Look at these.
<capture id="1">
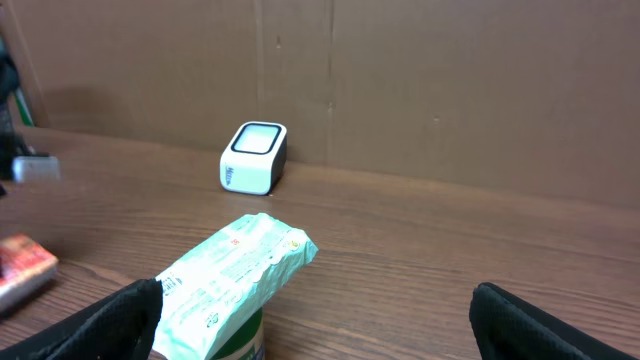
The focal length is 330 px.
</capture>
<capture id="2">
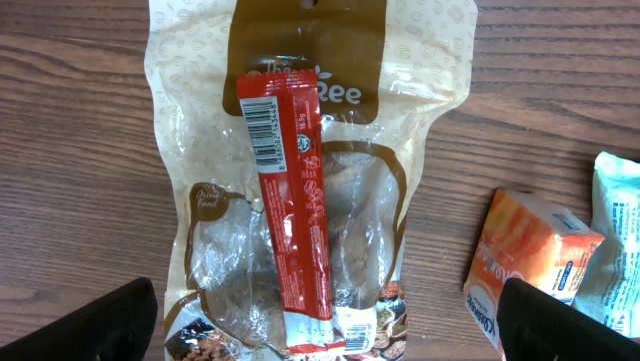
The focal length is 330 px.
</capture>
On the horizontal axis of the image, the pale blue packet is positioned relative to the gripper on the right.
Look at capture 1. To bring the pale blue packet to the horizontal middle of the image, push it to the right.
